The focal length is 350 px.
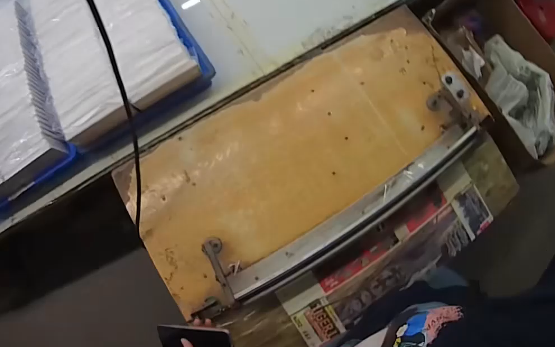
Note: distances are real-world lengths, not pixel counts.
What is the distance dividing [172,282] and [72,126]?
40.3 centimetres

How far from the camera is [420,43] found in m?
0.837

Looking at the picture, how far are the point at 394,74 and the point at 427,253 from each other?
452 millimetres

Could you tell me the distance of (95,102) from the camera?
60.6 centimetres

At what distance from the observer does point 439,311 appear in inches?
10.20

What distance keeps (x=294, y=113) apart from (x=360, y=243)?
338 mm

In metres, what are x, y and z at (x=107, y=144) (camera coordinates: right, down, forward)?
(-0.385, -0.057, 0.718)

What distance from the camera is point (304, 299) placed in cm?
75.2

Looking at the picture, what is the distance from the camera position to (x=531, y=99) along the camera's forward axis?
1041 millimetres

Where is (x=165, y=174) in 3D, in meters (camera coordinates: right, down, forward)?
(-0.257, 0.007, 0.771)

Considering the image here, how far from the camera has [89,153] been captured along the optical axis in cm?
71.2

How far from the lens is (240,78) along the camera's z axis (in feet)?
2.609

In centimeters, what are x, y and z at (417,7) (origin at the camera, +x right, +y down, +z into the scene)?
(42.4, -46.2, 86.4)

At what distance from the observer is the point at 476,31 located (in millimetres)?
1160

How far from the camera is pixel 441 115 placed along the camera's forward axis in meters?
0.800
